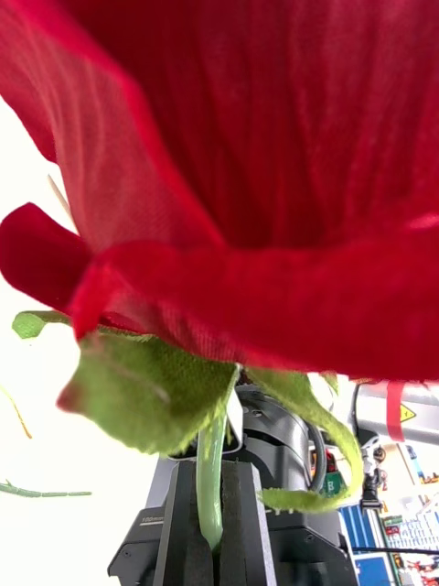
From where the picture was taken, the spot at pixel 24,392 is about 0.430 metres away.
Of the spot at pixel 96,535 and the spot at pixel 19,508, the lower depth value goes to the spot at pixel 19,508.
The spot at pixel 422,570 sits 3.378 metres from the camera.
The estimated distance from the spot at pixel 422,570 to the spot at pixel 24,392 is 4.448 metres.
The z-distance from the camera to the spot at pixel 59,526 is 0.415 metres.
The spot at pixel 96,535 and the spot at pixel 127,469 sit about 0.107 metres from each other.
The distance between the lens and the spot at pixel 127,469 is 0.559 metres.
The distance separating the spot at pixel 59,526 and the spot at pixel 91,549 is roughly 0.063 metres.
